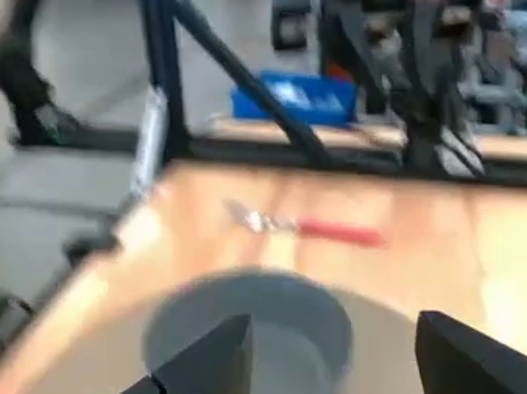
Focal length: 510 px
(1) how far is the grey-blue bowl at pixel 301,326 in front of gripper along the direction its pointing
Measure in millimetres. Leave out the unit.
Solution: 307
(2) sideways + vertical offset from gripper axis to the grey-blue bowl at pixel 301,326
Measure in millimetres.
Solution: 5 right, 172 down
